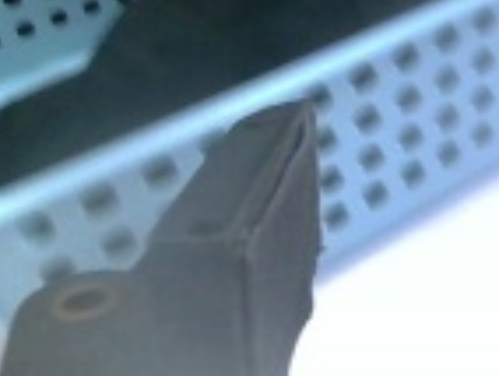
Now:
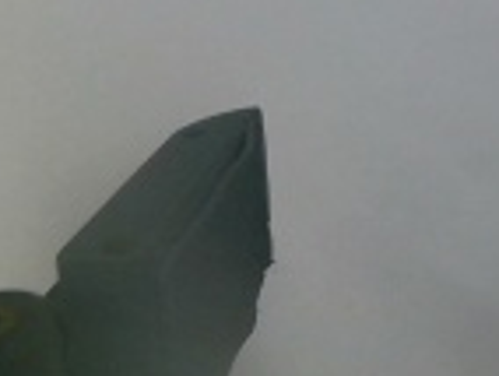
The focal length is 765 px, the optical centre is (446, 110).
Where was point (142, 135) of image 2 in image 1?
out of view
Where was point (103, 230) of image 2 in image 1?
on the gripper
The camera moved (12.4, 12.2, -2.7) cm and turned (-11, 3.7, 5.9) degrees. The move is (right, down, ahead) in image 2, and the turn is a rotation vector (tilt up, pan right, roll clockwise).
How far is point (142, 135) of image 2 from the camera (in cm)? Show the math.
In image 1: out of view, so can't triangulate
Depth by eye ~ 16.8 cm
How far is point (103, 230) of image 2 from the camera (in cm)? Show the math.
In image 1: it moves with the camera, so can't triangulate
Depth by eye ~ 7.0 cm
